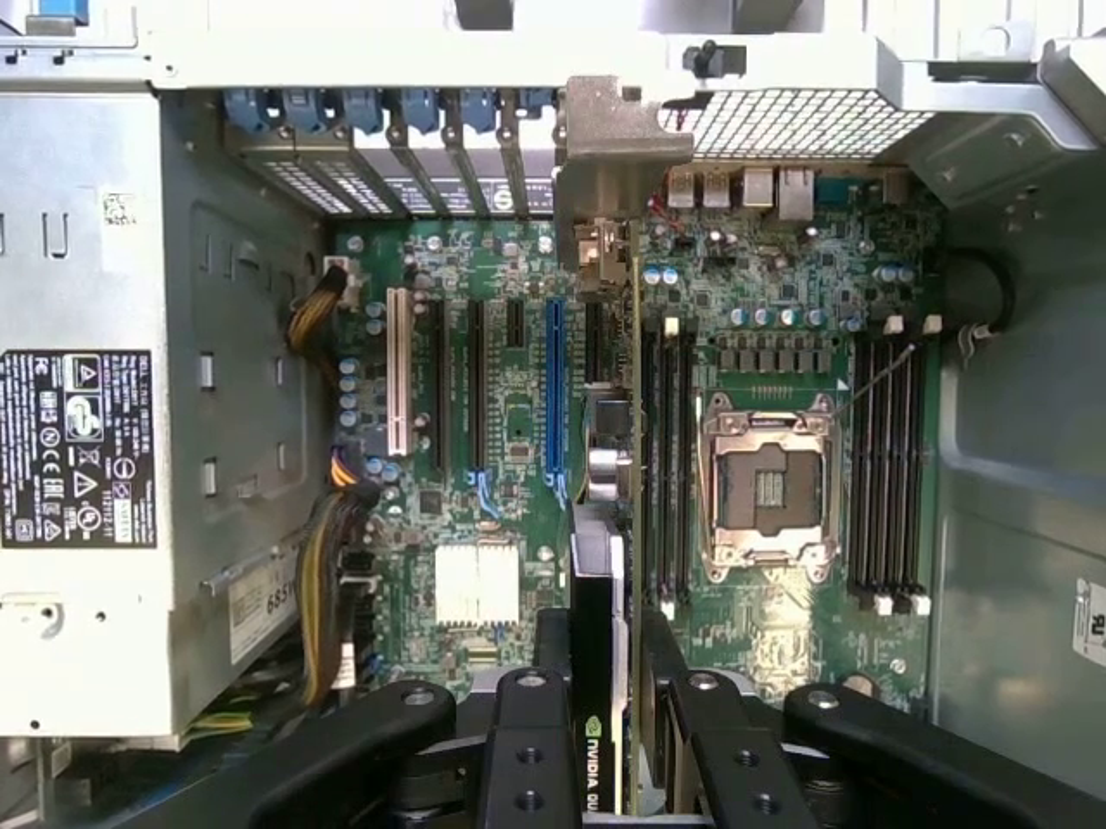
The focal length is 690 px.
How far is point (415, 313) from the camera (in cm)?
35.5
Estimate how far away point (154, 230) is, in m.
0.214
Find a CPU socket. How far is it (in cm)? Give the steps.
Location: (766, 461)
Opposite edges: (768, 564), (770, 411)
Size in the image = sqrt((770 - 768)^2 + (564 - 411)^2) = 153 px
True size: about 8.3 cm
Distance = focal length * true size / size in the image = 690 * 8.3 / 153 = 37.4 cm
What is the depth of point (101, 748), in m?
0.276
